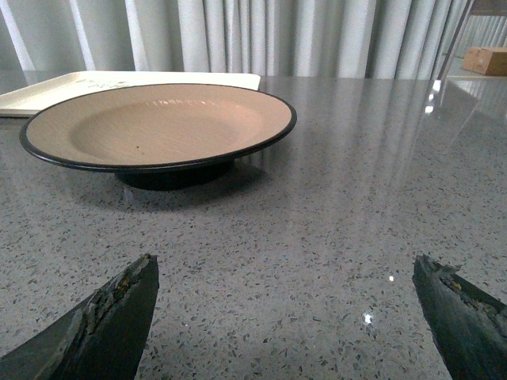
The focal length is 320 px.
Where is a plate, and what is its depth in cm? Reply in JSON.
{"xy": [166, 123], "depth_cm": 33.5}
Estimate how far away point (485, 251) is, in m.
0.197
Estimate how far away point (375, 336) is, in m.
0.145
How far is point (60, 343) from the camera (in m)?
0.062
